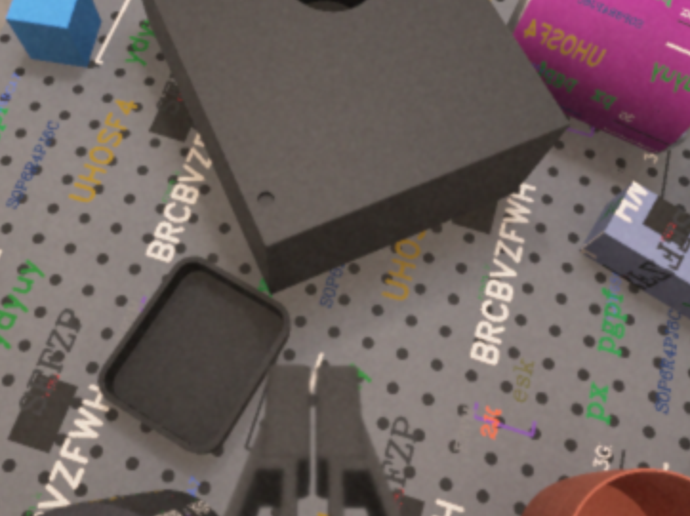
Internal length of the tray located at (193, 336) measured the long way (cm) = 7.7
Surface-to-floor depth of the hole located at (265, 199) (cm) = 0.3
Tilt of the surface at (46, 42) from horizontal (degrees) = 90
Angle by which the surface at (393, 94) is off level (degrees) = 0
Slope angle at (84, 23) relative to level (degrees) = 90
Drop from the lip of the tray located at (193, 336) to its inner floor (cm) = 1.5
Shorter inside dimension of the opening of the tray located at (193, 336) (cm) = 6.1
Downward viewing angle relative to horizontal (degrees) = 70
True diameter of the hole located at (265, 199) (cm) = 0.7
